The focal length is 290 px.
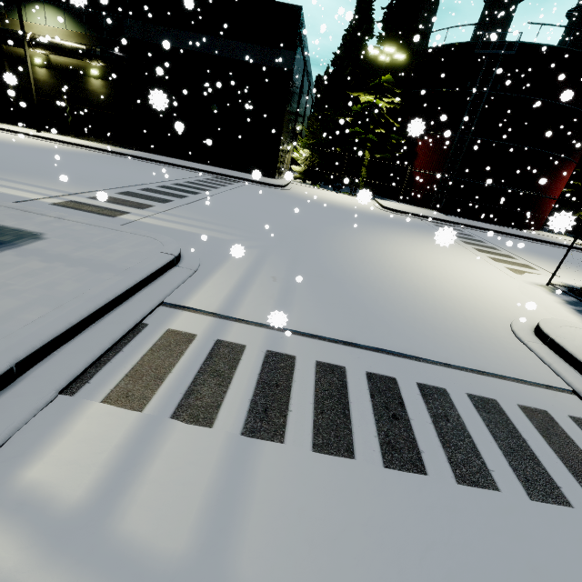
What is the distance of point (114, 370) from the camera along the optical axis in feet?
10.6

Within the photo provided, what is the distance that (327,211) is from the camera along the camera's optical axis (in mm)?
15766

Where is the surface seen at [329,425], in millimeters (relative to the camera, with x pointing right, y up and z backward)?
(411, -1427, -3096)

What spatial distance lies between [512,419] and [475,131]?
26957mm

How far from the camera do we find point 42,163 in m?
13.1

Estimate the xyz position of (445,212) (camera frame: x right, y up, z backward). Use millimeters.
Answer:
(13673, 6977, -25812)

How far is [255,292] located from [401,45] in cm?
2732

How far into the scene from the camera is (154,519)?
2.04 m

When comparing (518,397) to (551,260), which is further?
(551,260)

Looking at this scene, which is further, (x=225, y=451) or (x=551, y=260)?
(x=551, y=260)

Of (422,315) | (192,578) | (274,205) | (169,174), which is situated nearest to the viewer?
(192,578)

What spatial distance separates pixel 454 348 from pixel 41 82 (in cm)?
3366

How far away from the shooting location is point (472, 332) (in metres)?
5.68

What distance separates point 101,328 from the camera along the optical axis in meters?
3.63

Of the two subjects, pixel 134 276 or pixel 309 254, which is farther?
pixel 309 254

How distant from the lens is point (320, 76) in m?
49.7

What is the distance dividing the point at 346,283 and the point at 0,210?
7.60m

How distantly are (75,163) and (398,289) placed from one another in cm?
1687

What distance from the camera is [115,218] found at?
7.99 metres

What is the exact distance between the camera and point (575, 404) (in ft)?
13.9

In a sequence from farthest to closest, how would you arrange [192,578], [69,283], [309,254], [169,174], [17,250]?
[169,174], [309,254], [17,250], [69,283], [192,578]

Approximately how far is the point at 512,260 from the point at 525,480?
1300 cm

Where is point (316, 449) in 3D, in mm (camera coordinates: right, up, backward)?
(250, -1532, -2809)
